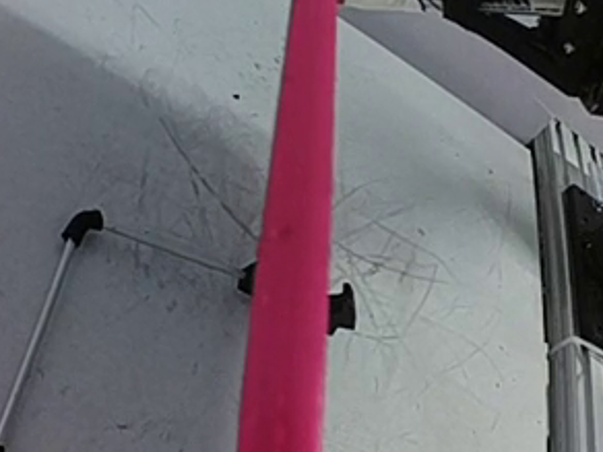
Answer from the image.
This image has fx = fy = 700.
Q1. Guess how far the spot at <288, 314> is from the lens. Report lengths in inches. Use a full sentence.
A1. In this image, the depth of the spot at <288, 314> is roughly 2.5 in.

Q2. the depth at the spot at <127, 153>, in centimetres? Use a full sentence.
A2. The range from the camera to the spot at <127, 153> is 41.8 cm.

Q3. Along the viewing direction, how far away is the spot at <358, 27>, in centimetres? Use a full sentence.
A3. From where the picture was taken, the spot at <358, 27> is about 68.6 cm away.

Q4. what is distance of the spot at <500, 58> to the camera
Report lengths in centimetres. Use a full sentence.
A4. In this image, the depth of the spot at <500, 58> is roughly 69.2 cm.

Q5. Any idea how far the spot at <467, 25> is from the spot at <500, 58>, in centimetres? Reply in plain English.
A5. Straight-line distance, the spot at <467, 25> to the spot at <500, 58>: 40.0 cm.

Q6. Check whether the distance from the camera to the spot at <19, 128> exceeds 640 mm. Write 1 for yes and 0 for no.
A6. 0

